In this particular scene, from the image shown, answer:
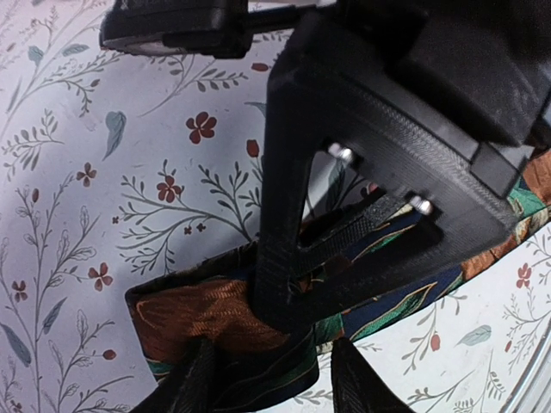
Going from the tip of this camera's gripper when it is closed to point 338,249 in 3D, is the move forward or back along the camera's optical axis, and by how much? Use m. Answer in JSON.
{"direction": "forward", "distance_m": 0.019}

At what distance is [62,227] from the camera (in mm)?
131

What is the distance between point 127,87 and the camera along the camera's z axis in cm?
14.6

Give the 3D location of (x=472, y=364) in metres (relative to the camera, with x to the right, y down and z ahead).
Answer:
(0.124, 0.101, 0.135)

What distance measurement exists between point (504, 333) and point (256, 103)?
213 millimetres

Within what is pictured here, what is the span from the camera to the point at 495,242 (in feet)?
0.18

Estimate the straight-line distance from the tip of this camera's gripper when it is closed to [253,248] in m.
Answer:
0.05

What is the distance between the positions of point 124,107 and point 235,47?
89mm

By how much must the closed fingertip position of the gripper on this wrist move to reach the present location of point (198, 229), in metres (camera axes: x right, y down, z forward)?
(-0.036, -0.039, 0.043)

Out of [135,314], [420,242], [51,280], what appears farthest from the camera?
[51,280]

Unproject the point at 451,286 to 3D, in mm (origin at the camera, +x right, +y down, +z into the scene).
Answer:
(100, 47, 140)

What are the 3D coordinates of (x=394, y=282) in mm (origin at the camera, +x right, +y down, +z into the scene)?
(33, 22, 73)

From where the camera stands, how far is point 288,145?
0.06 meters

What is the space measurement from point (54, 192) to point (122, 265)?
2.37 inches

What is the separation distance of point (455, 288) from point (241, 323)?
125mm

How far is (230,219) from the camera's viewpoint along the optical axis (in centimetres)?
13.9

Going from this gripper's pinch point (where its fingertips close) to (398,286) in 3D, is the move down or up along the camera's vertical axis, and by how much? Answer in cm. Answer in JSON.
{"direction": "up", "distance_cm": 2.9}

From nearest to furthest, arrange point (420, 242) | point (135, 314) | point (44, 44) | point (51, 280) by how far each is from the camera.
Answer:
point (420, 242), point (135, 314), point (51, 280), point (44, 44)

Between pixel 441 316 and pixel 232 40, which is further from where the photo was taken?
pixel 441 316

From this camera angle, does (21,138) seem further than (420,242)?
Yes

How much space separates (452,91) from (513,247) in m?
0.17

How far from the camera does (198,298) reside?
9.0 cm

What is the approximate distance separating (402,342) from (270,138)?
134mm

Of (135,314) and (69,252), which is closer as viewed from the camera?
(135,314)

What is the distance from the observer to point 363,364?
0.238ft

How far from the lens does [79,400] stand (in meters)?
0.12

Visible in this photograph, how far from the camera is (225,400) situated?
8.7 cm
